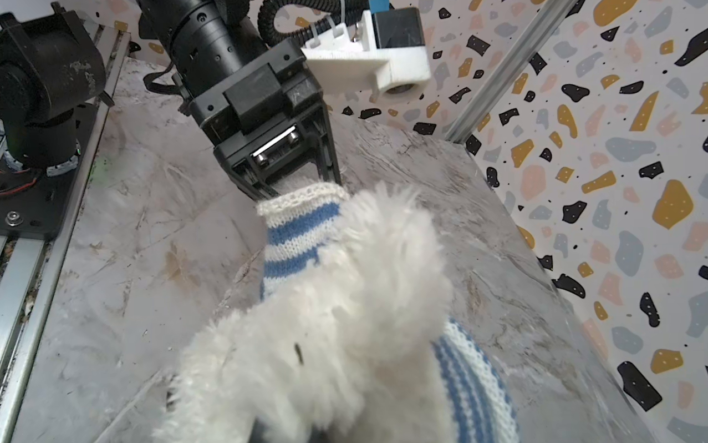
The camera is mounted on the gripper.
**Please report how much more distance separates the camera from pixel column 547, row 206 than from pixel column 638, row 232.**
0.115 metres

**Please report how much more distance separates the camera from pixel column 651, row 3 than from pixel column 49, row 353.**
0.390 metres

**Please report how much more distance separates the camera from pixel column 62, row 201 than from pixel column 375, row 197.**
0.213 metres

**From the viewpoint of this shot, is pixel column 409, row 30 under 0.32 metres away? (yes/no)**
yes

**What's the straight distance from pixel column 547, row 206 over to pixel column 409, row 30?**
0.623 metres

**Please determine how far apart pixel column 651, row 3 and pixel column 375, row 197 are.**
0.765 metres

